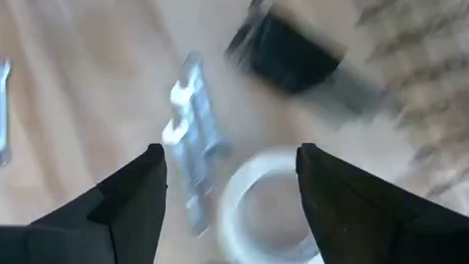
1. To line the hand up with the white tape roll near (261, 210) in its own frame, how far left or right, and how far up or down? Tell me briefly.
It's 46mm right and 154mm down in the gripper's frame.
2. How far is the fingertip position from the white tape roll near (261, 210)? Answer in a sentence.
From the end effector fingertips to the white tape roll near (261, 210) it is 227mm.
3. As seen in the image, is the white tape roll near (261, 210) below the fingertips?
Yes.
